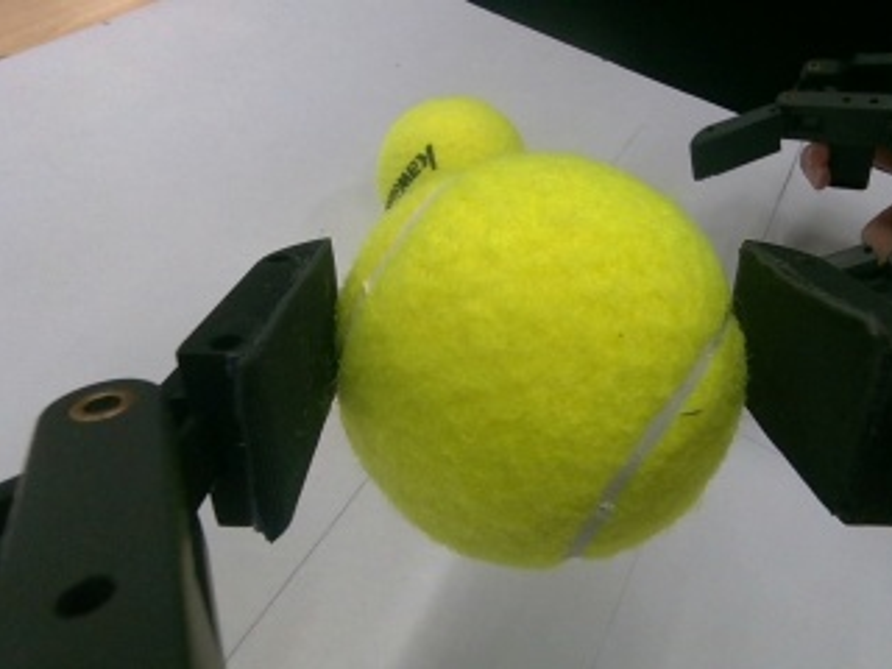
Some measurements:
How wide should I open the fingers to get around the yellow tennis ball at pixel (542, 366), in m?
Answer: 0.067
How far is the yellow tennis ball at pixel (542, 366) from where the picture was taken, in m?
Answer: 0.087
